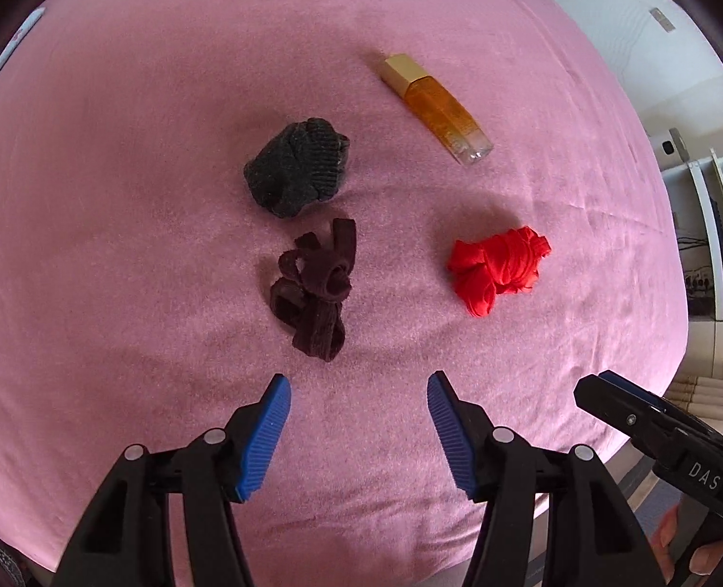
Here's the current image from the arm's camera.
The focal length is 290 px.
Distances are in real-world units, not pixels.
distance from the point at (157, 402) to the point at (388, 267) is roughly 19 cm
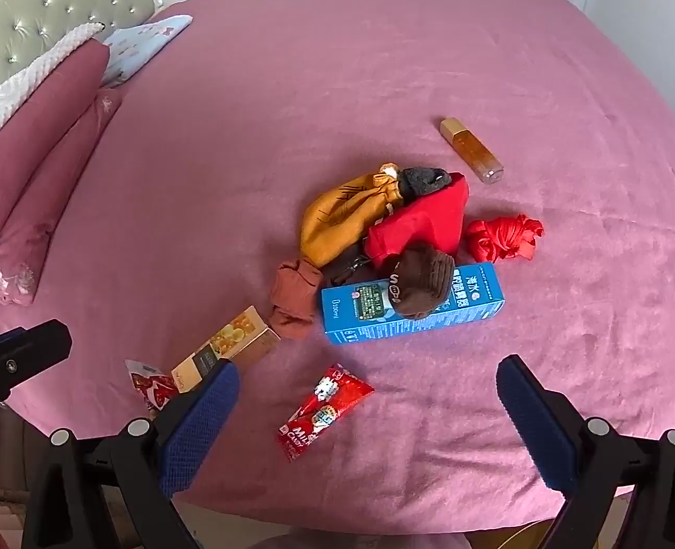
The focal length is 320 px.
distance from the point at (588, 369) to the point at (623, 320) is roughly 9 cm
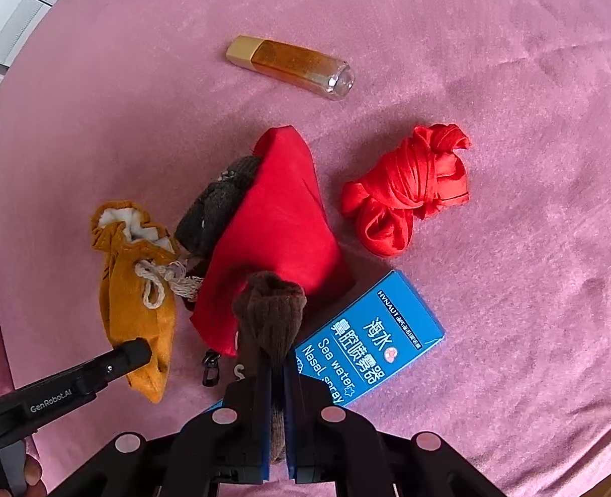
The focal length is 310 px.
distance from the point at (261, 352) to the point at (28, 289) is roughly 56 cm
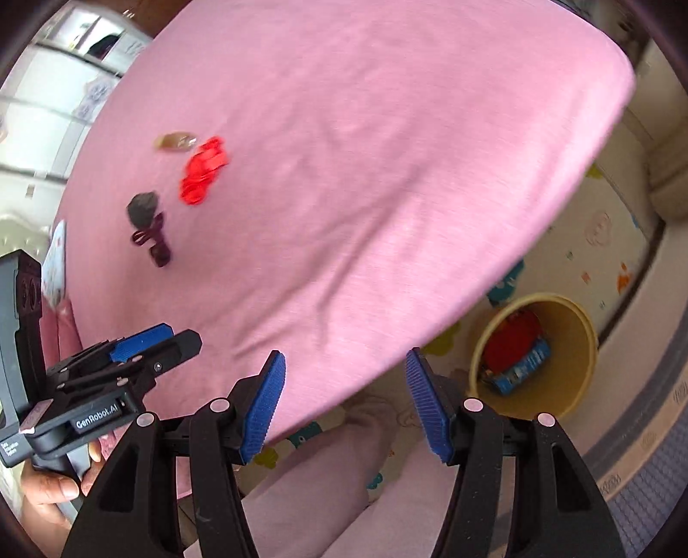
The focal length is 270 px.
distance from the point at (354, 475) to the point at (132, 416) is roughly 44 cm
